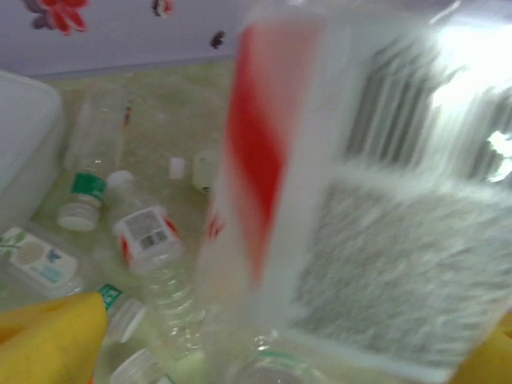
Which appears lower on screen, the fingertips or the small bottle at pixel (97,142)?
the fingertips
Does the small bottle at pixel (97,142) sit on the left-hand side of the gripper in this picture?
yep
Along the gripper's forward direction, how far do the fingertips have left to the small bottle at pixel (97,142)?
35.7 cm
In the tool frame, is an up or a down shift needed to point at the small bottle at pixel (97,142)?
down
